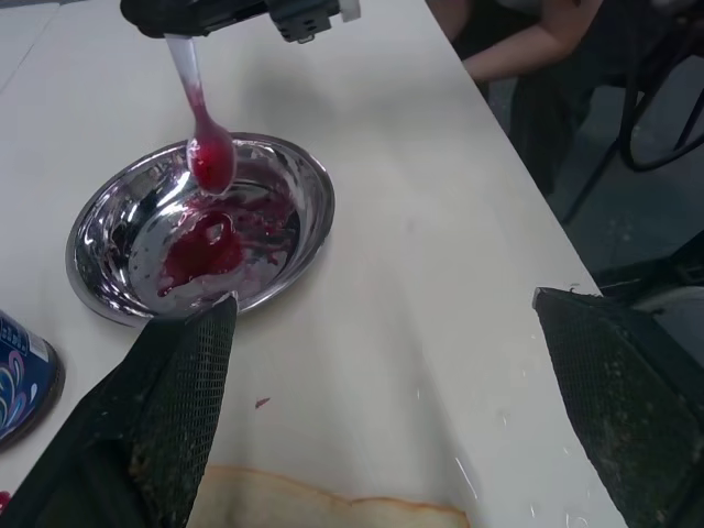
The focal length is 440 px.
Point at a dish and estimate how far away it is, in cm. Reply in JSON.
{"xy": [298, 182], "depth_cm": 24.8}
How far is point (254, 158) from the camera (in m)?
0.260
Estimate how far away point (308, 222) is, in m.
0.234
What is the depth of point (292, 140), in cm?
29.7
